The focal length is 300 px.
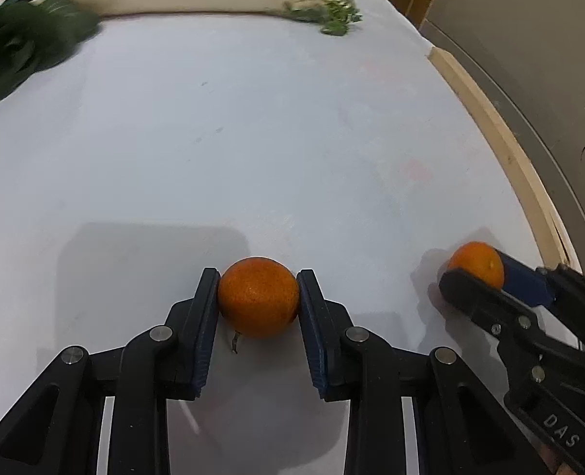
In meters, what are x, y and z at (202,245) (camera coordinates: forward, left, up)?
(0.136, 0.042, -0.004)

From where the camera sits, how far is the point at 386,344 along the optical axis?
0.079m

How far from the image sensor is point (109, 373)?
0.064m

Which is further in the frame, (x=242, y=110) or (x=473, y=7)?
(x=473, y=7)

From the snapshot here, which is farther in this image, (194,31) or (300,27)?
(300,27)

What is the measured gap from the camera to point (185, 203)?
5.64 inches

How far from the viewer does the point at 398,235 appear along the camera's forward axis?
0.545ft

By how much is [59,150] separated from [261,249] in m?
0.140

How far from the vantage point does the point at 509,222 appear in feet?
0.658

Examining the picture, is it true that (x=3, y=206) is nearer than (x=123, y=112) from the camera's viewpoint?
Yes

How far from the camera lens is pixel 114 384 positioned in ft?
0.208

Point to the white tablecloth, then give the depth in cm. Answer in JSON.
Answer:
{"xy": [212, 144], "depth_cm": 16.4}

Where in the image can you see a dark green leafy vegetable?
(13, 48)

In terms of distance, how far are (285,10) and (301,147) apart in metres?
0.203

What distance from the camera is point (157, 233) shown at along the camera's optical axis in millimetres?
133

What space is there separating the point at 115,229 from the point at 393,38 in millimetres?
377

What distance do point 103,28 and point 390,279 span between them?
1.098 feet

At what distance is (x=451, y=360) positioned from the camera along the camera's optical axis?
71mm

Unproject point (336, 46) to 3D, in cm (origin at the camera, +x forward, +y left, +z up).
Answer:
(25.5, -5.0, 19.0)
